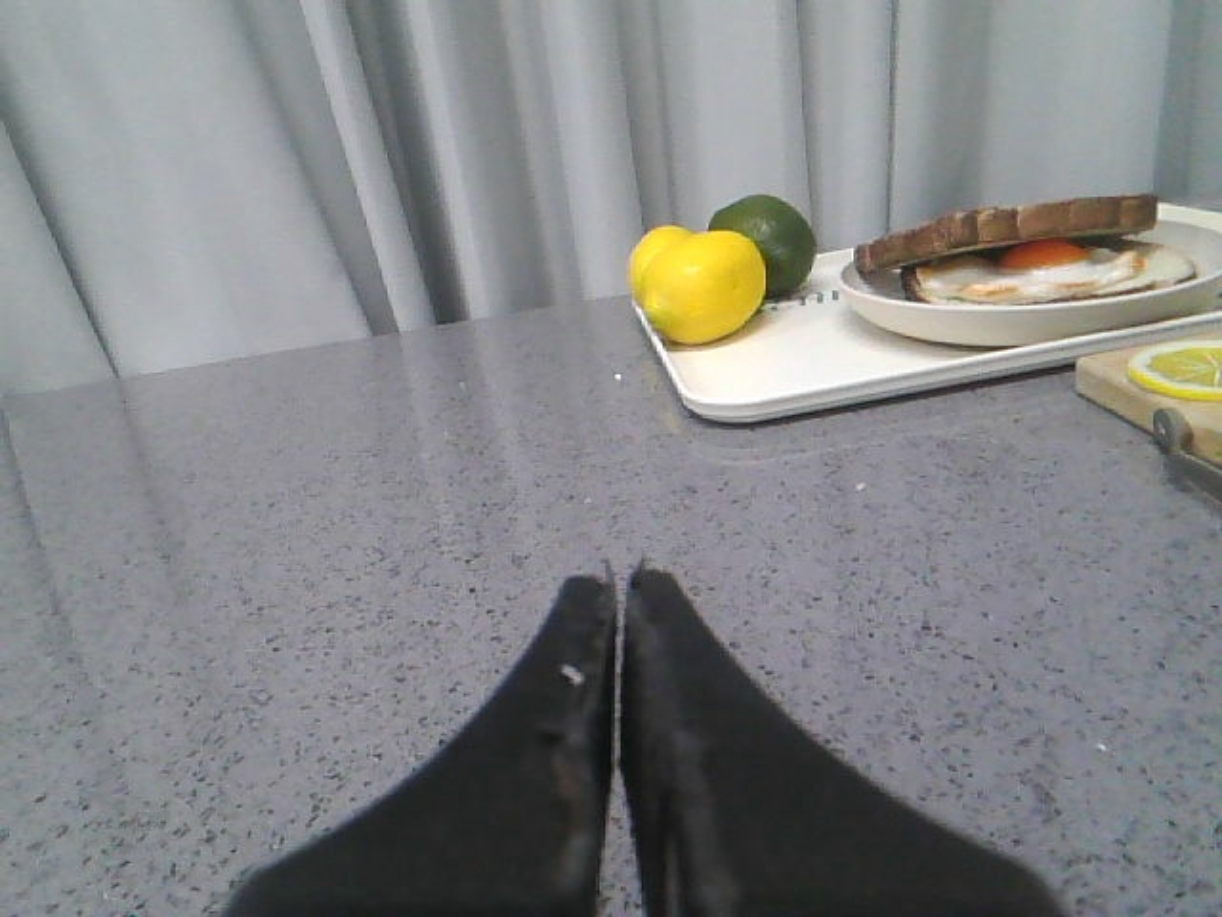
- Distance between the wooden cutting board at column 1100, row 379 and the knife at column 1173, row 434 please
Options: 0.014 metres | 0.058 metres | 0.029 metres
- 0.058 metres
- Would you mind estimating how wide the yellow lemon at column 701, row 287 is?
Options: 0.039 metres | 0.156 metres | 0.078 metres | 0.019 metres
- 0.078 metres
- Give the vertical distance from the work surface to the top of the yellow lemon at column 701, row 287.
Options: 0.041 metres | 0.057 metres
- 0.057 metres
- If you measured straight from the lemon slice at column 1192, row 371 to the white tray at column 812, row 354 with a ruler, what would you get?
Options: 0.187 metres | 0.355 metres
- 0.187 metres
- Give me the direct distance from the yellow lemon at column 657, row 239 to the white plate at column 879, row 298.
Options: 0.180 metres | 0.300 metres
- 0.180 metres
